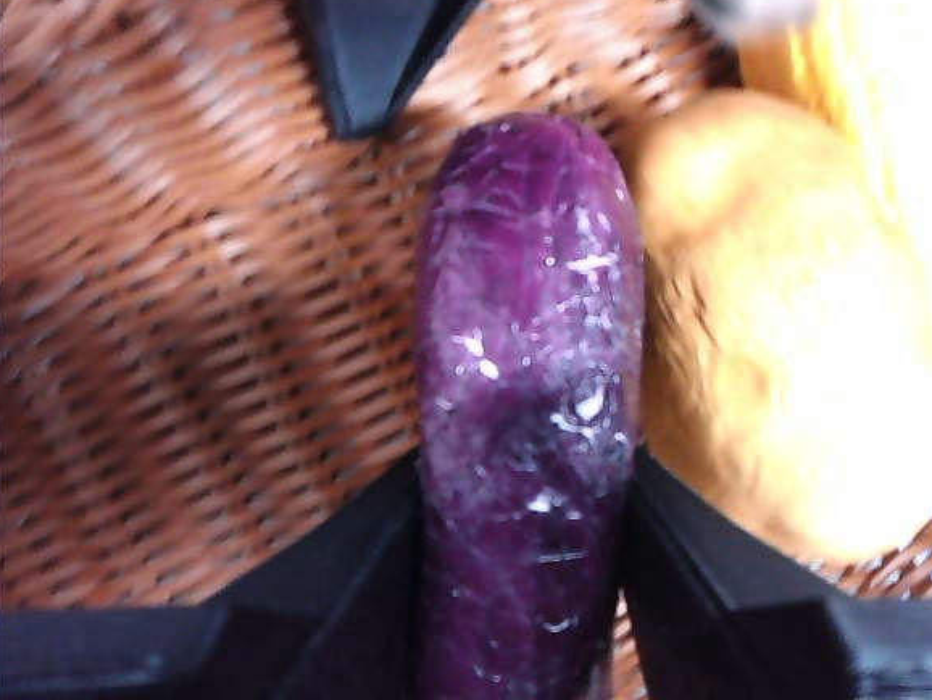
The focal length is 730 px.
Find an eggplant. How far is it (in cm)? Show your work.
Pixel: (528, 376)
Opposite edges: (421, 406), (637, 406)
Size in the image = 637 - 421 = 216 px
Physical size ≈ 2.9 cm
Distance from the camera = focal length × physical size / size in the image = 730 × 2.9 / 216 = 9.8 cm
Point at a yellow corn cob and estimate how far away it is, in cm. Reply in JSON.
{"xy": [915, 134], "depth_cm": 15.2}
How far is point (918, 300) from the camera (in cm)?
13.9
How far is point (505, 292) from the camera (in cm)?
9.0
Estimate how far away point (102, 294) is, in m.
0.170
